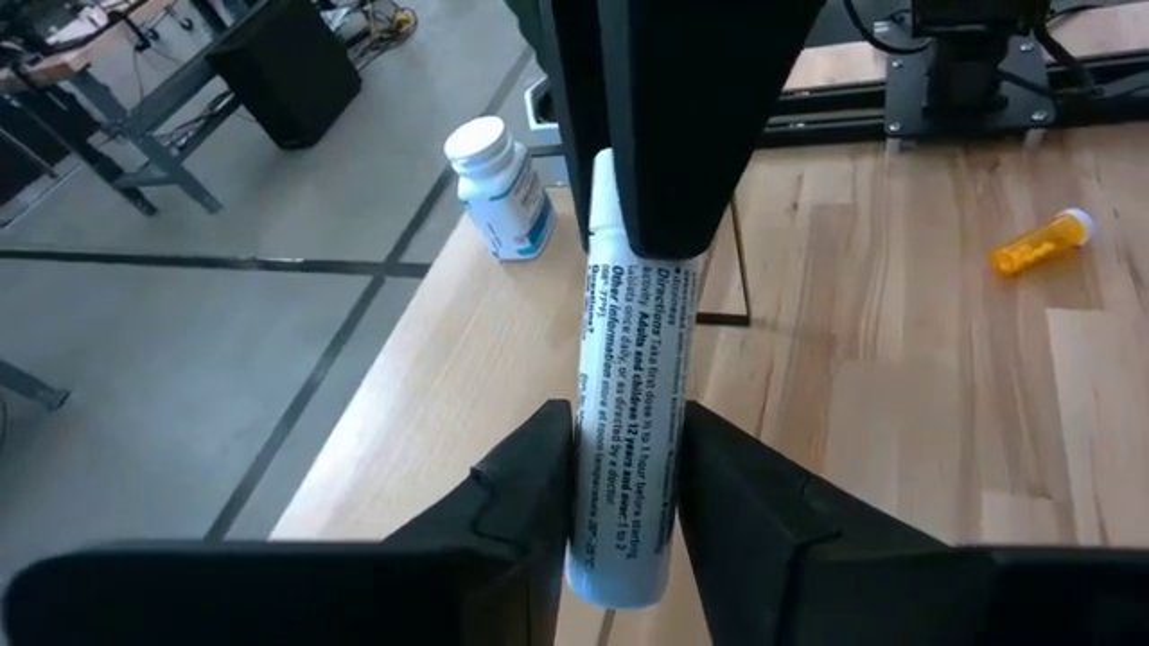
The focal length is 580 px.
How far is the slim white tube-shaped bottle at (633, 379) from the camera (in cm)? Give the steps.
True size ~ 1.7 cm
Edge pixels: (578, 376), (684, 383)
Size in the image = sqrt((684 - 578)**2 + (383 - 376)**2) = 106 px
Distance from the camera = focal length * true size / size in the image = 580 * 1.7 / 106 = 9.3 cm
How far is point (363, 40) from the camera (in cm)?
365.5
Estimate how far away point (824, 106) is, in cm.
60.5
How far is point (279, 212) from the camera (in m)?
2.71
